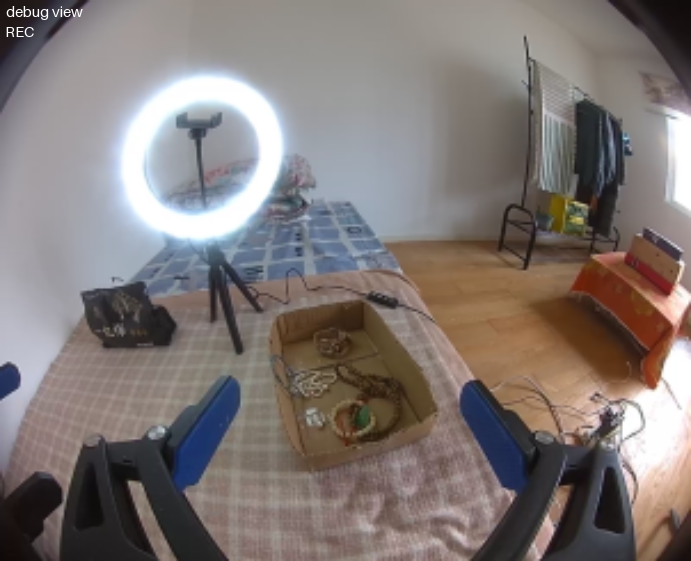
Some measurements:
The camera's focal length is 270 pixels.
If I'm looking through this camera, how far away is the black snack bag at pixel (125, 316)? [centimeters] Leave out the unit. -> 41
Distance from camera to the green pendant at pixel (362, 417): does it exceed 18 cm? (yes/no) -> Yes
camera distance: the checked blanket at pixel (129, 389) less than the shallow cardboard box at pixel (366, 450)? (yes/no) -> No
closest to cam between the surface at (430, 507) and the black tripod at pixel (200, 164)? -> surface at (430, 507)
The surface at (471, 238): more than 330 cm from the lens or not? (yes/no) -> No
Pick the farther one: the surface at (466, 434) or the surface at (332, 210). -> surface at (332, 210)
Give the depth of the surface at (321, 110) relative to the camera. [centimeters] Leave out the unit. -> 131
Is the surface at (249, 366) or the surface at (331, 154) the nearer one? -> surface at (249, 366)
